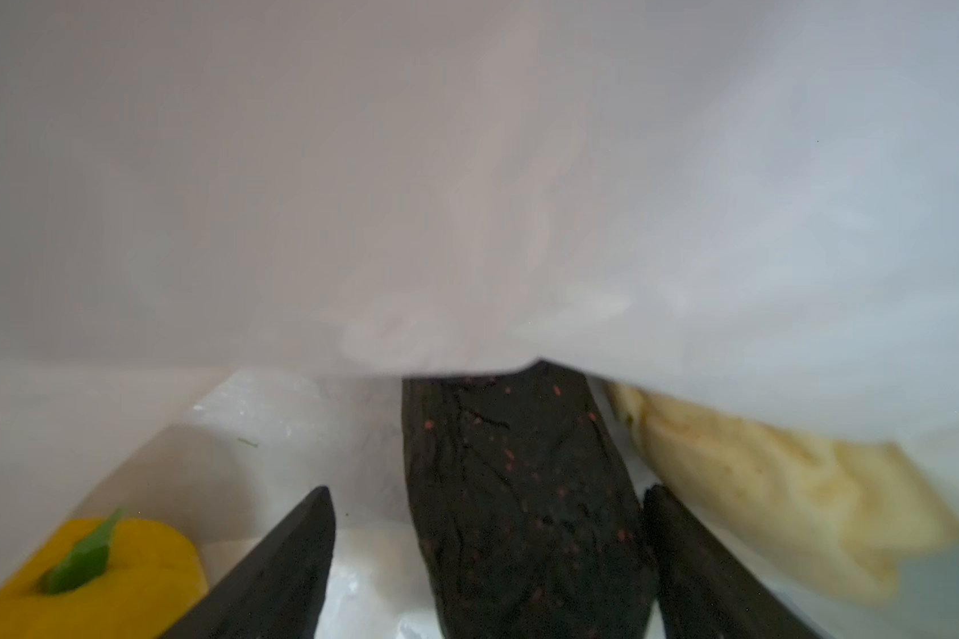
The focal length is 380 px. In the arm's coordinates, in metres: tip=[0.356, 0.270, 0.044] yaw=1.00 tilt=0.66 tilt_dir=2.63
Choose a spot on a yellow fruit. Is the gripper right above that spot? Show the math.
Yellow fruit: pixel (75, 612)
Where the gripper would land: (485, 504)
Gap right in the image: about -0.089 m
Gap up in the image: about -0.017 m
Image right, in the arm's axes = (cos(yaw), sin(yaw)) = (cos(1.00), sin(1.00)) = (0.540, 0.841)
Image up, in the arm's axes = (-sin(yaw), cos(yaw)) = (-0.841, 0.540)
Move = gap right * image right + gap up * image up = -0.089 * (0.540, 0.841) + (-0.017) * (-0.841, 0.540) = (-0.034, -0.084) m
New position = tip + move = (0.356, 0.270) + (-0.034, -0.084) = (0.322, 0.186) m
Distance to move = sqrt((-0.034)^2 + (-0.084)^2) = 0.091 m
Lined up (within 0.02 m)? 0.091 >= 0.02, so no
